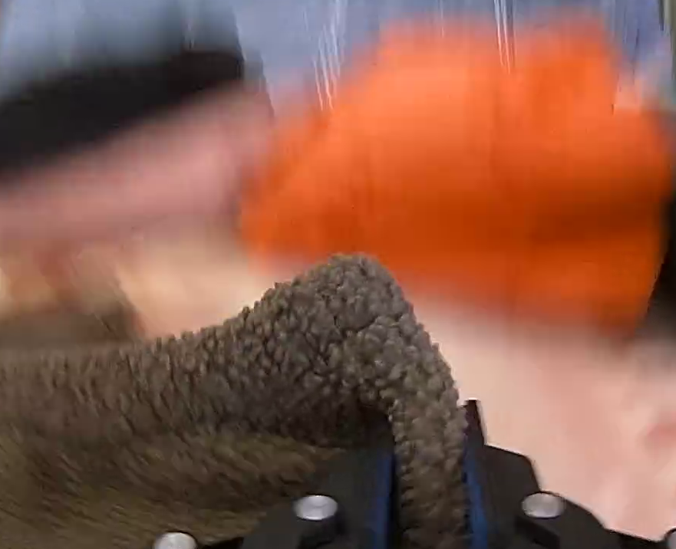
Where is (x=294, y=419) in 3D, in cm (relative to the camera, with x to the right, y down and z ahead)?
(-1.2, 3.5, 11.3)

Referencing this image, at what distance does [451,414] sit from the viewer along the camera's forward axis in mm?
96

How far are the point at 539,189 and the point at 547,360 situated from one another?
71 mm

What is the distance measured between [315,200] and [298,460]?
0.125 metres

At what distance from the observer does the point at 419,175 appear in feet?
0.634

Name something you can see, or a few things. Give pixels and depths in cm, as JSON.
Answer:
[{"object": "black folded garment", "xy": [93, 113], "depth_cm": 28.8}, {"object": "orange puffer jacket", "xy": [469, 182], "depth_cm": 18.6}]

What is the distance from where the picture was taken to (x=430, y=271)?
205mm

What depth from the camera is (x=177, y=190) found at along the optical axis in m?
0.264

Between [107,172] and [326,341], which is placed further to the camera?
[107,172]

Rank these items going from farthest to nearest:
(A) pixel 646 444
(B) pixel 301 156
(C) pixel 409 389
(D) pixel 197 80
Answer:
(D) pixel 197 80
(B) pixel 301 156
(A) pixel 646 444
(C) pixel 409 389

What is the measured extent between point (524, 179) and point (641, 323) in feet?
0.286

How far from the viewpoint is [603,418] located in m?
0.151

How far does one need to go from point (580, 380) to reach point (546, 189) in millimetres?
79

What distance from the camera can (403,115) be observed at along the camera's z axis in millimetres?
210

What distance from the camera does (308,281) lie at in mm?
111

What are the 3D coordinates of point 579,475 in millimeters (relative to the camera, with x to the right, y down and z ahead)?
(81, 70, 136)

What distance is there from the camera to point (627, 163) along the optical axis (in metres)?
0.161

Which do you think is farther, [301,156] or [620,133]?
[301,156]
